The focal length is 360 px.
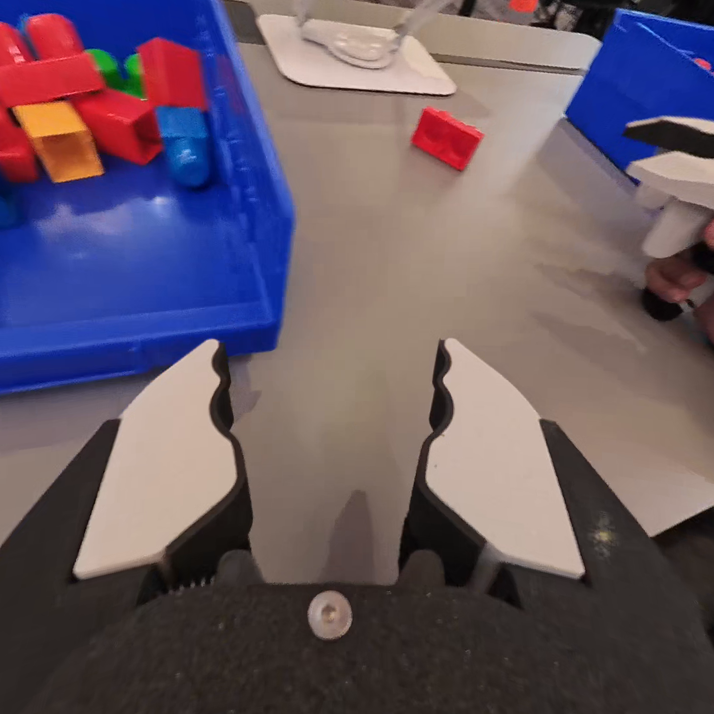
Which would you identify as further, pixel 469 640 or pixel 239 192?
pixel 239 192

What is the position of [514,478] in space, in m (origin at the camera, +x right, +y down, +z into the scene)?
(0.032, 0.025, 0.075)

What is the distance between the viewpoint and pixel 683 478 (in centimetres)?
24.6

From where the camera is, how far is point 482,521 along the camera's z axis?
0.216 feet

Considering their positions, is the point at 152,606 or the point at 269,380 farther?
the point at 269,380

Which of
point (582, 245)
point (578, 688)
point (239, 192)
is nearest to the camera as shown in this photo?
point (578, 688)

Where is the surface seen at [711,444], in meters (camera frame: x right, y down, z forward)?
(0.248, 0.063, 0.268)

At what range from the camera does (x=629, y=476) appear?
0.775 feet

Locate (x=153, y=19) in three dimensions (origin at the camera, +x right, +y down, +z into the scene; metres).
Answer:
(-0.157, -0.256, 0.270)

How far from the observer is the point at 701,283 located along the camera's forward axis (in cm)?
28.6

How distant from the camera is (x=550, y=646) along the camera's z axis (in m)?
0.05

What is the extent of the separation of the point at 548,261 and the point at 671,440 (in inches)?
6.61

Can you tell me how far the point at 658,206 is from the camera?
30.4 cm

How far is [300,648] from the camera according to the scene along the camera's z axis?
0.04 metres

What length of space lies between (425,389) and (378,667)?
19.3cm

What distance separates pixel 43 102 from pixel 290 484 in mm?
297

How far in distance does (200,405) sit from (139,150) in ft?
0.87

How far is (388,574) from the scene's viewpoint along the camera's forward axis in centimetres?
17.1

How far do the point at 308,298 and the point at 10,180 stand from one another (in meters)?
0.21

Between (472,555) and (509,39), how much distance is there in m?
0.84

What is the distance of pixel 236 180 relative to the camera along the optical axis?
208mm

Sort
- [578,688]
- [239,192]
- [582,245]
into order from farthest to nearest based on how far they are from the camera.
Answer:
1. [582,245]
2. [239,192]
3. [578,688]
